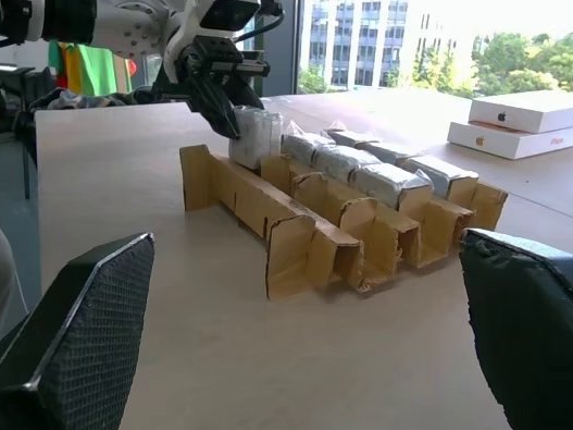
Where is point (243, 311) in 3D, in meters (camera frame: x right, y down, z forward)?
(-0.023, 0.051, 0.223)

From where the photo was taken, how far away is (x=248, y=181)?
303mm

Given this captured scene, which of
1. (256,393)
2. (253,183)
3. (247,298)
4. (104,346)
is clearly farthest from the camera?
(253,183)

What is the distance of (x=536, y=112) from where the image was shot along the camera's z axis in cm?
50.1

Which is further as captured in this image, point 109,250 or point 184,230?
point 184,230

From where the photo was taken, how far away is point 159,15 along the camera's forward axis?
376 mm

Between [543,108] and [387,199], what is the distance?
13.89 inches

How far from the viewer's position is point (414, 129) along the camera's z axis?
63.1 centimetres

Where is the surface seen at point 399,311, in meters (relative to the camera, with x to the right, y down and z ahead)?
(0.060, 0.051, 0.230)

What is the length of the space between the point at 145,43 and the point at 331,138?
192 mm

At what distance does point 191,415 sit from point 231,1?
280mm

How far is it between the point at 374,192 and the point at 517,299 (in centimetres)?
20.7

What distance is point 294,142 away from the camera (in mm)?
347

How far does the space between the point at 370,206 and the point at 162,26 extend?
263 millimetres

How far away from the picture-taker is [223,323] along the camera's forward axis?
8.42 inches

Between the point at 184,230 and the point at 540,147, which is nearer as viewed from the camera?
the point at 184,230

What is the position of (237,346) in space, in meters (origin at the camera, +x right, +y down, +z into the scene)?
(-0.023, 0.062, 0.200)

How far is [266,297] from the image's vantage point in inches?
9.25

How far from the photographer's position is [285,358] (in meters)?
0.194

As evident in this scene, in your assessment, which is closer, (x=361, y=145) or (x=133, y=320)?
(x=133, y=320)

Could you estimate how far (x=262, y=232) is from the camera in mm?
290

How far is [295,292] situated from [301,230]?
3.6cm

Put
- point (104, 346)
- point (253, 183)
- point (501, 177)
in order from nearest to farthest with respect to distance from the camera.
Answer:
point (104, 346) → point (253, 183) → point (501, 177)
